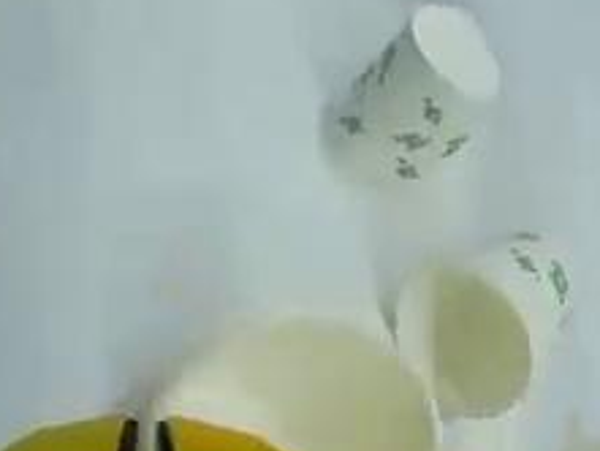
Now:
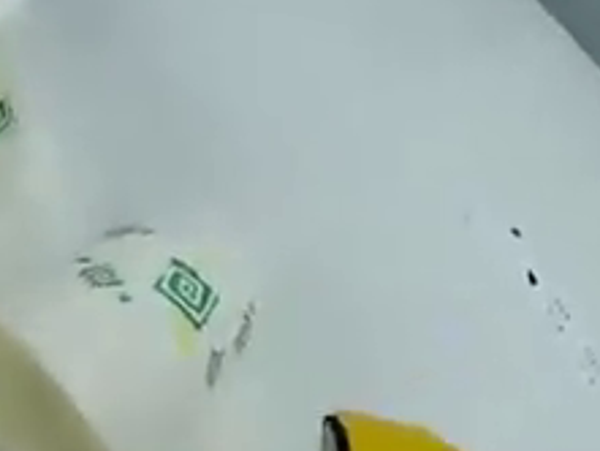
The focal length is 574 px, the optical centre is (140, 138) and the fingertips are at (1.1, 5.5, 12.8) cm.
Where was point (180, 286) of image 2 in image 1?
[557, 278]
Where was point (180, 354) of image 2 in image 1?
[554, 318]
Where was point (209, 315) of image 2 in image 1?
[565, 296]
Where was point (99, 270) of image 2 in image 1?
[524, 259]
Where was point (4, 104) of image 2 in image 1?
[466, 138]
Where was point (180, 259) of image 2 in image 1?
[556, 261]
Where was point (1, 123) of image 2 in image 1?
[458, 148]
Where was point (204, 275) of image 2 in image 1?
[564, 273]
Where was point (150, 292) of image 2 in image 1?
[547, 278]
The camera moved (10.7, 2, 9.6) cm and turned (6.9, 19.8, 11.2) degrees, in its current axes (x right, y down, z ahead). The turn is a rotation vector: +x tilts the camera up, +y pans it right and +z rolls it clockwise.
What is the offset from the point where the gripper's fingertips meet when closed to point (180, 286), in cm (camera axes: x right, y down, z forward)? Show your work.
Same point in image 1: (557, 278)
Lens distortion: too large to triangulate
Depth ≈ 14.4 cm
Right of the camera = (x − centre x) × depth ÷ focal length = (180 − 140) × 14.4 ÷ 574 = 1.0 cm
Down from the camera = (y − centre y) × depth ÷ focal length = (286 − 138) × 14.4 ÷ 574 = 3.7 cm
Offset = (right, down, depth) − fingertips = (1.0, 3.7, 14.4) − (1.1, 5.5, 12.8) = (-0.1, -1.8, 1.6) cm
Is that point where the fingertips would close? no
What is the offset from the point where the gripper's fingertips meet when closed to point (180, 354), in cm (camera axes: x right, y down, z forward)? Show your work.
Same point in image 1: (554, 318)
Lens distortion: too large to triangulate
Depth ≈ 13.3 cm
Right of the camera ≈ 1.0 cm
Down from the camera ≈ 5.3 cm
Offset = (right, down, depth) − fingertips = (1.0, 5.3, 13.3) − (1.1, 5.5, 12.8) = (-0.1, -0.2, 0.5) cm
Is that point where the fingertips would close? maybe
